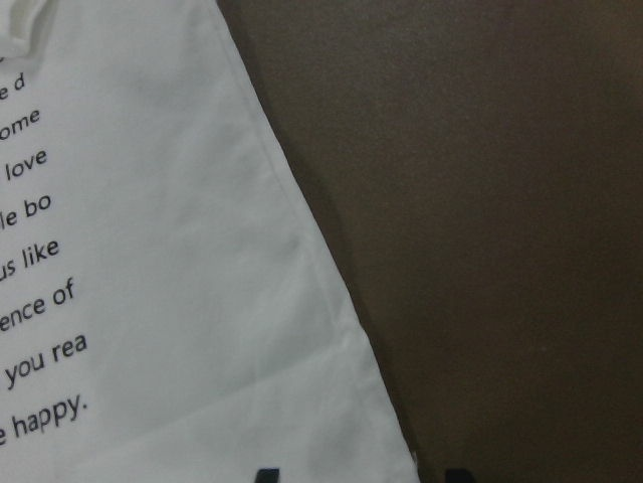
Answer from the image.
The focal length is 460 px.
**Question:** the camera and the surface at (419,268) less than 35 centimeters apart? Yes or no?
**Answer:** Yes.

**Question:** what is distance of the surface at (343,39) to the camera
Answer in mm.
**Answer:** I'd estimate 190 millimeters.

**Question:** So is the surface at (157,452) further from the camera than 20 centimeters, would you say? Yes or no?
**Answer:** No.

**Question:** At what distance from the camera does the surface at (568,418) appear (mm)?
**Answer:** Estimated at 144 millimeters.

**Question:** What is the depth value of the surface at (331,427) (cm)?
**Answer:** Estimated at 15.9 centimeters.

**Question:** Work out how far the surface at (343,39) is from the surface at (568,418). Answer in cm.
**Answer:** Just about 16.0 centimeters.

